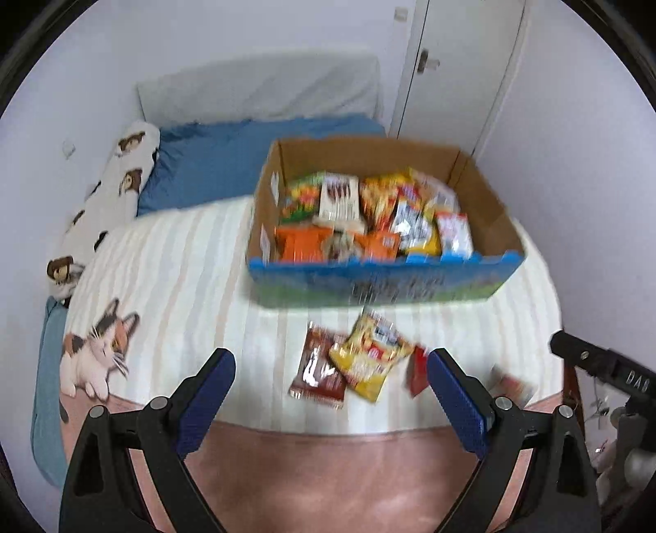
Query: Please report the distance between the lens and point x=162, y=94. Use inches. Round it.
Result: About 35 inches.
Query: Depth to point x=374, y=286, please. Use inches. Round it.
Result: The depth is 10 inches.
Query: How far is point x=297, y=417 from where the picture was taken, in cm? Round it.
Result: About 25 centimetres from the camera.
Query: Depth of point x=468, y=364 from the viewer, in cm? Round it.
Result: 27 centimetres, roughly.
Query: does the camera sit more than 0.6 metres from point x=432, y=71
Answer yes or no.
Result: yes
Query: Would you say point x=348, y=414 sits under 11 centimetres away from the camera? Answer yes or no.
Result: no
